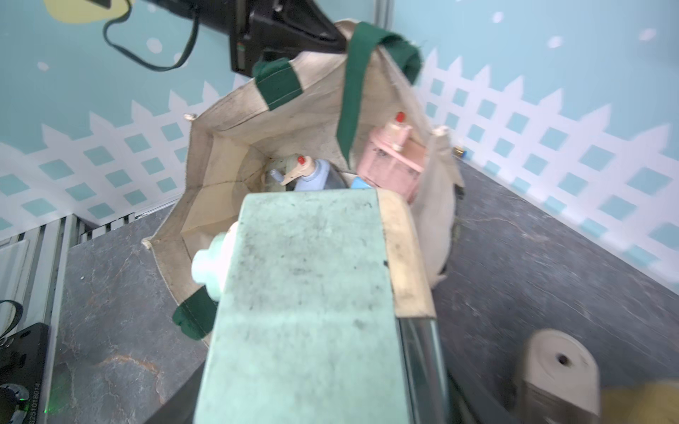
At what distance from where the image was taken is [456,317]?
0.308m

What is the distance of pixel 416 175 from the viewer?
0.272 meters

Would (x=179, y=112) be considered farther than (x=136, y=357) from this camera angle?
Yes

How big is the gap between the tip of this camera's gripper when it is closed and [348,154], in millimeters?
224

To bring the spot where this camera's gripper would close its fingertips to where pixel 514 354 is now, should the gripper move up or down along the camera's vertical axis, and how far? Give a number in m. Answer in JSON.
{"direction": "down", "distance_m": 0.110}

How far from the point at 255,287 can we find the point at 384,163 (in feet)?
0.825

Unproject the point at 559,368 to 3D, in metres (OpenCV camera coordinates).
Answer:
(0.195, 0.130, 0.206)

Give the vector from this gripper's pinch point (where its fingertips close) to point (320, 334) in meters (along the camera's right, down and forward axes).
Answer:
(-0.004, -0.022, -0.038)

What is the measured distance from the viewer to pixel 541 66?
38.2 cm

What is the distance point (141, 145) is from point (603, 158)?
0.779 meters

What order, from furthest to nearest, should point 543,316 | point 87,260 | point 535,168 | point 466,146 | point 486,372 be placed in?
point 466,146 → point 535,168 → point 87,260 → point 543,316 → point 486,372

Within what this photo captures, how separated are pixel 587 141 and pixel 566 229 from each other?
0.430ft

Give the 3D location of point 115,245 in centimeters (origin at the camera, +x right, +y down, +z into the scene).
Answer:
(-36.5, 5.9, 39.5)

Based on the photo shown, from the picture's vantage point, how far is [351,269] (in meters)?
0.067

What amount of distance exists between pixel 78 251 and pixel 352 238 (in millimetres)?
534

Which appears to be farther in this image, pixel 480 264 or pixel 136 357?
pixel 480 264

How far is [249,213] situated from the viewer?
7.8 cm

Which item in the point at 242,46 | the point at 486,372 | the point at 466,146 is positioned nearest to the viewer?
the point at 242,46

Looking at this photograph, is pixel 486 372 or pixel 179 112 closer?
pixel 486 372

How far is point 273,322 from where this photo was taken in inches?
2.33

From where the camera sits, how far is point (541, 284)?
332mm

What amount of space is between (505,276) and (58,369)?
1.920 ft

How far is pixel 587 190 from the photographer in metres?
0.392

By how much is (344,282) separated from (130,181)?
0.573 metres

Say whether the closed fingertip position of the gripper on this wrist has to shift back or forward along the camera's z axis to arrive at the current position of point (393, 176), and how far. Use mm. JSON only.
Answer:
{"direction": "forward", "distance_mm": 194}

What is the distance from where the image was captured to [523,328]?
0.296 meters

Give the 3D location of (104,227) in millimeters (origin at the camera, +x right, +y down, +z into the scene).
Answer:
(-430, 34, 443)
